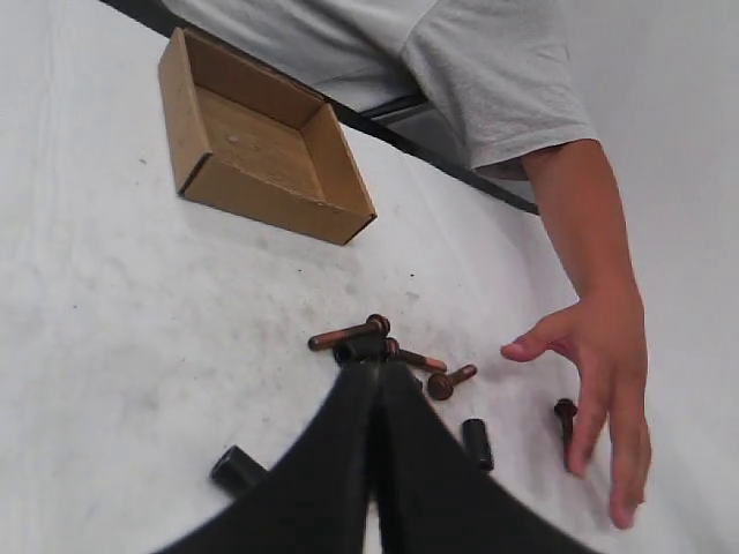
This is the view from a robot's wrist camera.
[INFO] pixel column 687, row 526 or pixel column 67, row 351 farther away: pixel column 687, row 526
[INFO] real distance pixel column 687, row 526 to pixel column 67, row 351 (inches): 20.9
[INFO] camera depth of pixel column 143, row 182 (inches): 14.2
[INFO] camera depth of pixel column 152, row 410 (inches): 10.4
[INFO] pixel column 350, row 43 depth estimate (inches): 27.3
[INFO] d(pixel column 152, row 410, pixel column 143, row 182) (inches): 6.2
[INFO] pixel column 114, row 28 z distance from camera (inches): 17.9
